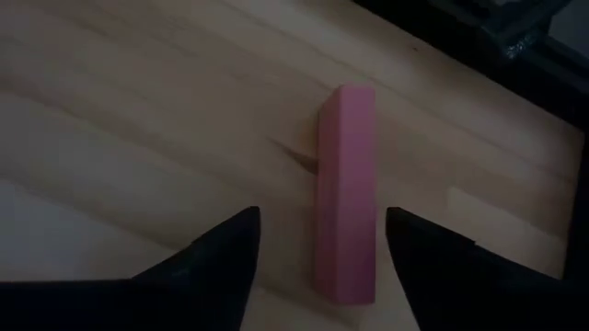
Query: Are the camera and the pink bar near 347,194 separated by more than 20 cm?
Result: no
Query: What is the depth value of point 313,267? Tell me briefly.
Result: Estimated at 11.8 cm.
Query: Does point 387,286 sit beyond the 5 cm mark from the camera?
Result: yes
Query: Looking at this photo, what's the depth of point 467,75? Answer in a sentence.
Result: It's 15.3 cm away.
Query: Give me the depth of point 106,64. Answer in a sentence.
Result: It's about 11.6 cm away.
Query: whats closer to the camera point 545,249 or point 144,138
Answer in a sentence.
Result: Point 144,138 is closer to the camera.
